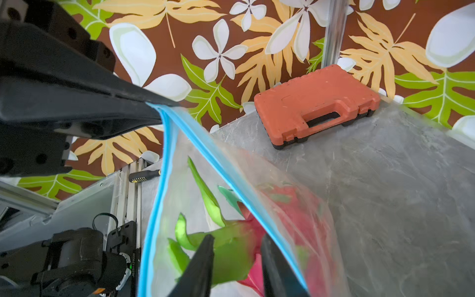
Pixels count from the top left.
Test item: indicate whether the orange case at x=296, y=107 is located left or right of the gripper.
Right.
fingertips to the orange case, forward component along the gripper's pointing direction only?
0.374 metres.
